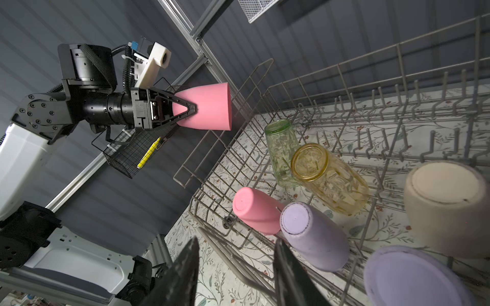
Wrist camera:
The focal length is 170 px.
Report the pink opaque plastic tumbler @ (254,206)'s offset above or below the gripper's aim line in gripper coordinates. down by 16.0 cm
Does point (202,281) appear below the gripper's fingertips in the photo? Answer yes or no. yes
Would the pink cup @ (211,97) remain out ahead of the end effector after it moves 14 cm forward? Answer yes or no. yes
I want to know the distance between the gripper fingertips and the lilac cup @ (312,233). approx. 18.1 cm
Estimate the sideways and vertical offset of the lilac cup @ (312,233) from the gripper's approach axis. right by 10.5 cm; down by 11.2 cm
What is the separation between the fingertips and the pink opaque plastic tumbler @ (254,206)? approx. 25.3 cm
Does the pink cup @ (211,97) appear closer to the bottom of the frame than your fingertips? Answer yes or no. no
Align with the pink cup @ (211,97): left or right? left
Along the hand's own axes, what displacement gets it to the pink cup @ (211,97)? left by 3.9 cm; up by 2.9 cm; forward by 24.2 cm
